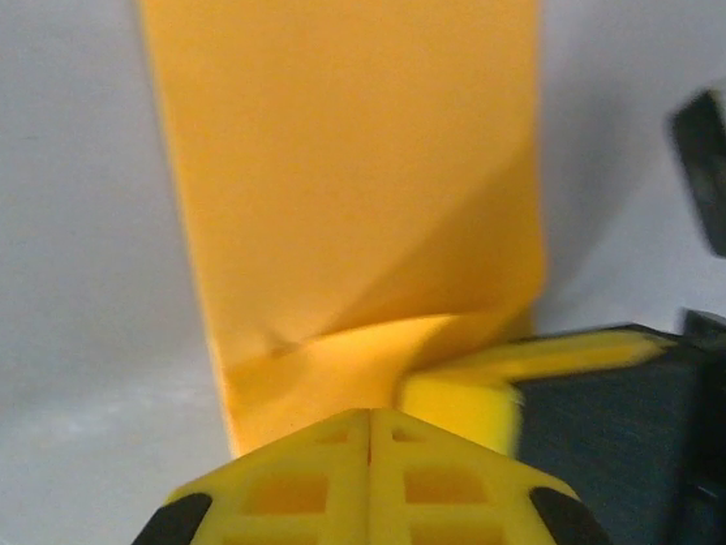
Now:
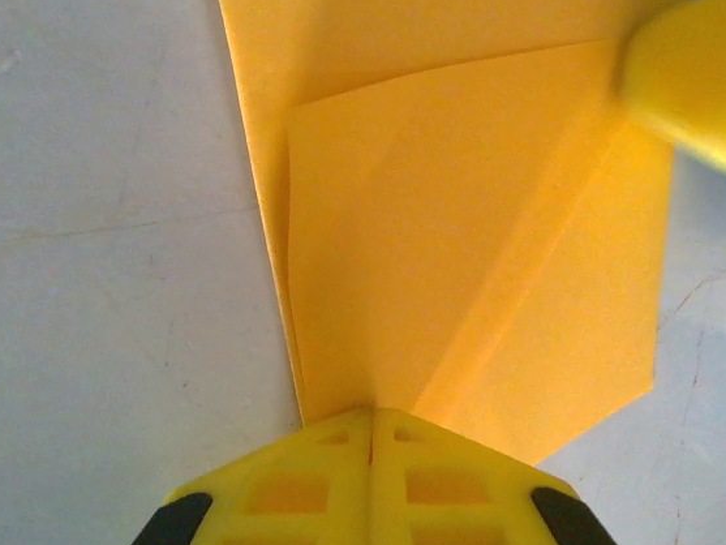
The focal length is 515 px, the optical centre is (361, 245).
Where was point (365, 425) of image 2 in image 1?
on the gripper
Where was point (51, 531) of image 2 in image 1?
out of view
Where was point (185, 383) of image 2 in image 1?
hidden
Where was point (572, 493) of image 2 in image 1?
on the gripper
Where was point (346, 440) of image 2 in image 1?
on the gripper
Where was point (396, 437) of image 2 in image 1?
on the gripper
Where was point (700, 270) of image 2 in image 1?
hidden
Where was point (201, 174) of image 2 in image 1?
[186, 405]
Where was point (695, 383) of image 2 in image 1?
hidden
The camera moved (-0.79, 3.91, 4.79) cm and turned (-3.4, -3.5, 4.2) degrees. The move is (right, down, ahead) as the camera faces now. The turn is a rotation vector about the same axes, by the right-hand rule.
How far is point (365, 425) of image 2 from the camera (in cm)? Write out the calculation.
Match in image 1: it moves with the camera, so can't triangulate
Depth by eye ≈ 8.3 cm
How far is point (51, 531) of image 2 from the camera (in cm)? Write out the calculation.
Match in image 1: out of view, so can't triangulate
Depth by eye ≈ 6.8 cm
